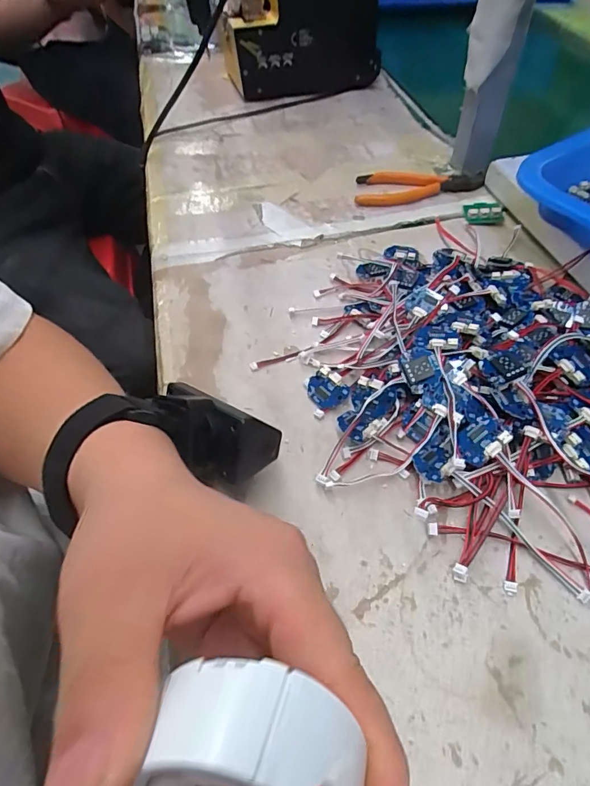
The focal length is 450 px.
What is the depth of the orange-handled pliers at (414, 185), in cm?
45.2
